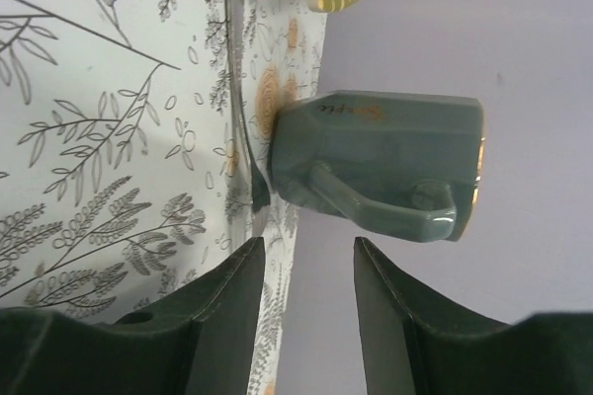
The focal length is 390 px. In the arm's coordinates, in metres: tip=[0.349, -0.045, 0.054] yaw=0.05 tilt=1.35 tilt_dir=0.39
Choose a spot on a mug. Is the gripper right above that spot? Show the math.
Mug: at (384, 161)
Spot straight below the gripper: (202, 230)
Gap right in the image ≈ 0.067 m
Gap up in the image ≈ 0.008 m
Image right, in the arm's axes = (cos(yaw), sin(yaw)) = (cos(0.05), sin(0.05)) = (0.999, 0.050)
Image up, in the arm's axes = (-sin(yaw), cos(yaw)) = (-0.050, 0.999)
Move = gap right × image right + gap up × image up = 0.067 × (0.999, 0.050) + 0.008 × (-0.050, 0.999) = (0.067, 0.011) m
Goal = tip + move = (0.349, -0.045) + (0.067, 0.011) = (0.416, -0.034) m
Distance to move = √(0.067² + 0.011²) = 0.068 m
Lined up (within 0.02 m)? 0.068 ≥ 0.02, so no
